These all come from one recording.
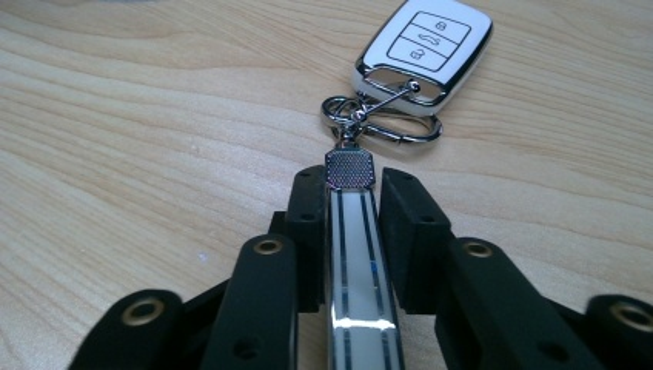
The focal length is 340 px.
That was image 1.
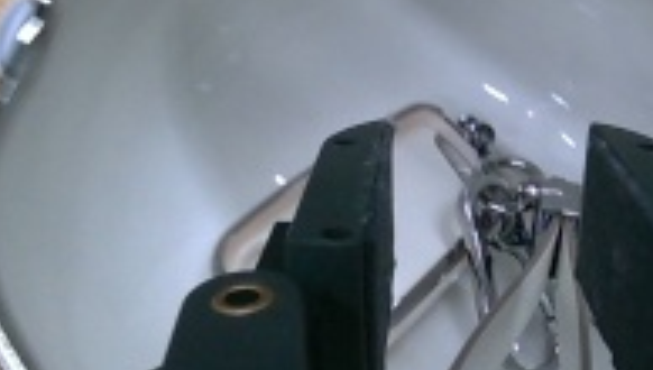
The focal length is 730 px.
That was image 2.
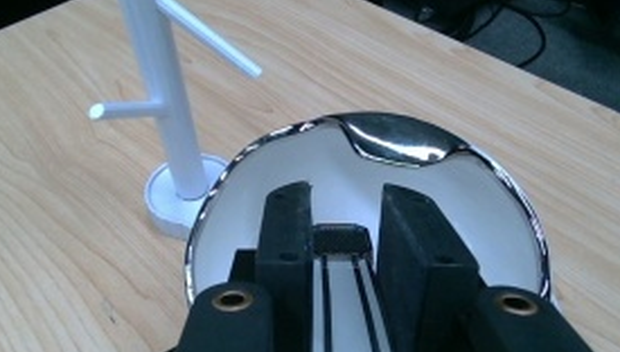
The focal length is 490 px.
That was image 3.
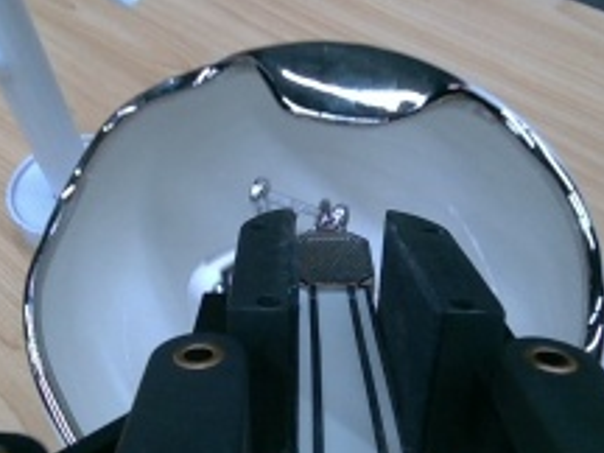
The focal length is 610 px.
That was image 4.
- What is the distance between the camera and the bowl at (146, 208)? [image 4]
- 18.1 cm
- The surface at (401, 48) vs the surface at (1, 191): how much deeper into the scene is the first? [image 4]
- 5.1 cm
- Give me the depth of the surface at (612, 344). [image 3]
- 24.4 cm
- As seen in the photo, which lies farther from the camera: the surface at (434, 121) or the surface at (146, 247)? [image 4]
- the surface at (146, 247)
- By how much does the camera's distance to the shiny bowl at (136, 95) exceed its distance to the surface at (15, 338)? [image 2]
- 3.7 cm
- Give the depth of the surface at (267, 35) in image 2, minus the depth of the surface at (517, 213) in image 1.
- 4.4 cm
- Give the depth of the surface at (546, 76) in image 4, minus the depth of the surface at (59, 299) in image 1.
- 21.2 cm
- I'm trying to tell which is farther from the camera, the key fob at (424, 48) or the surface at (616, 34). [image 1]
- the surface at (616, 34)
